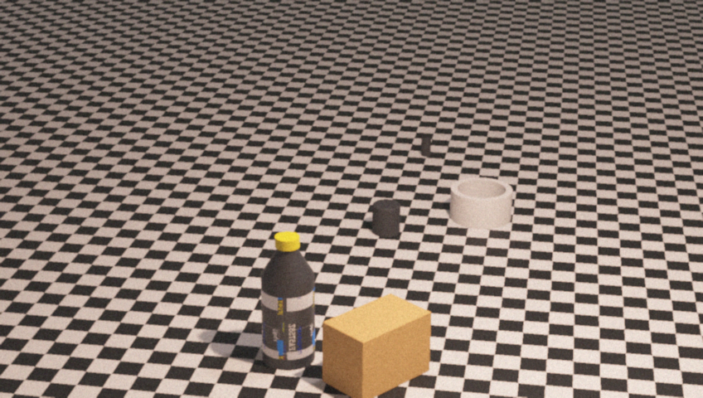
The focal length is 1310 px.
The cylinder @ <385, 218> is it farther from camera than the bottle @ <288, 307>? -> Yep
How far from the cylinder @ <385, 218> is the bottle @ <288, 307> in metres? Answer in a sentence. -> The distance is about 0.43 m.
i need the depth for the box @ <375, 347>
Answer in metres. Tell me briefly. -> Roughly 1.54 m.
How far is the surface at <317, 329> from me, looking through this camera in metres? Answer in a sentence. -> The camera is 1.72 m from the surface at <317, 329>.
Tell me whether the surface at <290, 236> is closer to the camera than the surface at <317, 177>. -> Yep
